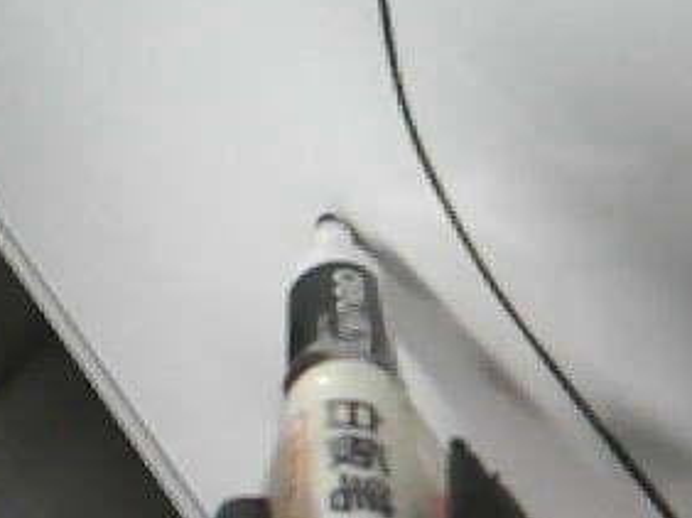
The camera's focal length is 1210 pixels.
Question: Depth to point [337, 364], please.
Answer: About 14.0 centimeters

Question: Would you say point [312, 443] is behind point [268, 133], depth-wise, from the camera's view? Answer yes or no.
Answer: No

Question: Estimate how far from the lens point [158, 62] is.
Answer: About 24.0 centimeters

Question: Estimate the camera's range to point [52, 445].
Answer: About 125.7 centimeters

Question: the depth at point [680, 340]?
Answer: About 14.5 centimeters

Question: How far back from the lens is point [636, 38]?
Answer: About 12.9 centimeters

